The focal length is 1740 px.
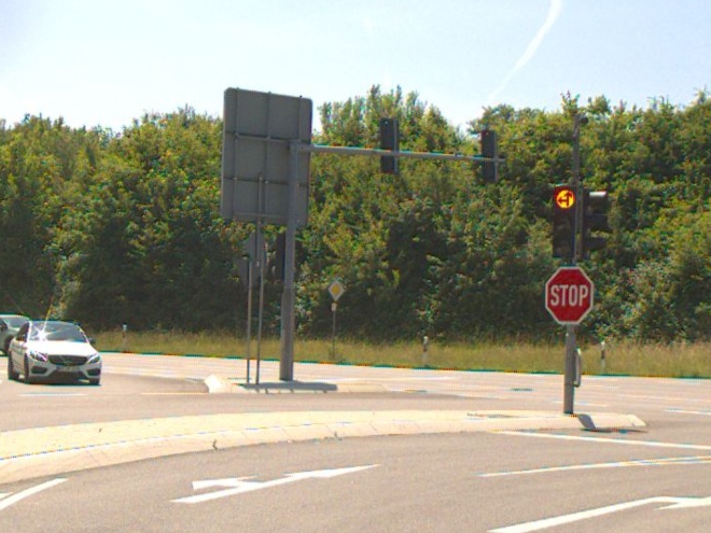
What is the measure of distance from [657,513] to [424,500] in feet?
6.08

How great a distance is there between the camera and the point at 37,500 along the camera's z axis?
547 inches

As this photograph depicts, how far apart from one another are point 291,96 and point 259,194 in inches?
98.1

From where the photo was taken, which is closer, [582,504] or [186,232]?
[582,504]

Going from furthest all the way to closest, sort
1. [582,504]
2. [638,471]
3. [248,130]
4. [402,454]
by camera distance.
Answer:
[248,130] > [402,454] > [638,471] > [582,504]

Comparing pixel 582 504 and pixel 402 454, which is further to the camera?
pixel 402 454

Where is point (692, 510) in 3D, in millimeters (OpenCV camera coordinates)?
(2721, 1895, 14328)

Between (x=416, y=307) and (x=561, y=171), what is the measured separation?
407 inches

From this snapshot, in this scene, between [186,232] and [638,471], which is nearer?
[638,471]

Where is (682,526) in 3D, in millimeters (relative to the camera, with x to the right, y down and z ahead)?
(2454, 1865, 13303)

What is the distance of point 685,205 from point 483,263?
29.9 feet

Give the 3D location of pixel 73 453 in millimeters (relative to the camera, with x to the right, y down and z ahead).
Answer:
(-2802, 1779, 17155)

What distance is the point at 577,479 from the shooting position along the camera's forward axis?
1702 centimetres

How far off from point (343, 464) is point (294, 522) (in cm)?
582

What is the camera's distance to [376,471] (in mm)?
17466

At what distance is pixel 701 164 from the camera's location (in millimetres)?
78131

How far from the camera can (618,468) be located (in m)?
18.4

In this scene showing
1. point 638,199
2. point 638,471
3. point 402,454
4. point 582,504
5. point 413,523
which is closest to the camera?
point 413,523

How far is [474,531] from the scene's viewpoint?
12.4 meters

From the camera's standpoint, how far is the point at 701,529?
1302 centimetres

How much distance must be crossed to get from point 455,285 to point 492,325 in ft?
7.80

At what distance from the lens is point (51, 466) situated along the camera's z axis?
16.6m

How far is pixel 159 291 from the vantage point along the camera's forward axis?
3124 inches
